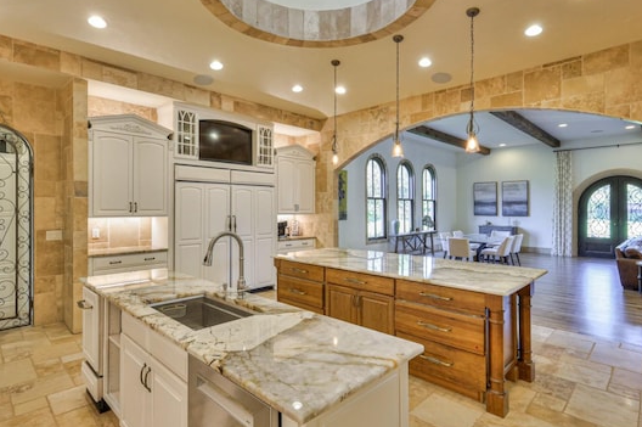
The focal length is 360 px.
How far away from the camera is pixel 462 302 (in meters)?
2.47

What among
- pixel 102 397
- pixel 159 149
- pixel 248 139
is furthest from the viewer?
pixel 248 139

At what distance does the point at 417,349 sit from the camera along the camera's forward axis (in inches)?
55.9

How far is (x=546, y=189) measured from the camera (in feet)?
33.6

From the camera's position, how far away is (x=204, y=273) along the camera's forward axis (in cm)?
495

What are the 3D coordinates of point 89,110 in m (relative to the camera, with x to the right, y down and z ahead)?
(-2.81, -1.25, 4.27)

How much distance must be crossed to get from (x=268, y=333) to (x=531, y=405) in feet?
6.89

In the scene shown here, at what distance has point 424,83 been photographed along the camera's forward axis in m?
4.55

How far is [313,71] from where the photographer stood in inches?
171

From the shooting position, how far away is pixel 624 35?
3283 millimetres

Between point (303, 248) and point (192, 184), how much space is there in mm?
2312

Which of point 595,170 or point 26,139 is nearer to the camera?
point 26,139

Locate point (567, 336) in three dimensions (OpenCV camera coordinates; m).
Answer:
(2.58, 1.28, 3.79)

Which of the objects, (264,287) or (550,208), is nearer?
(264,287)

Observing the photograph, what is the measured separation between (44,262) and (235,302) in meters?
3.41

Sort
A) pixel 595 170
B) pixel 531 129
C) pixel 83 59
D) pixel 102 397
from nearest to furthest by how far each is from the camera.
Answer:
pixel 102 397, pixel 83 59, pixel 531 129, pixel 595 170

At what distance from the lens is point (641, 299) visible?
17.2ft

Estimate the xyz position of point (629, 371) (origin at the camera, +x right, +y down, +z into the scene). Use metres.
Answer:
(2.54, 1.30, 3.00)

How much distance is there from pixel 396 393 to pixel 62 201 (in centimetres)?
440

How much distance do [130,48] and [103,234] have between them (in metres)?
2.23

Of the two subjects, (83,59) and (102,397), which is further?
(83,59)

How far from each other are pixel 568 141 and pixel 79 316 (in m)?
11.6

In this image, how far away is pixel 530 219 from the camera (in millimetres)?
10506
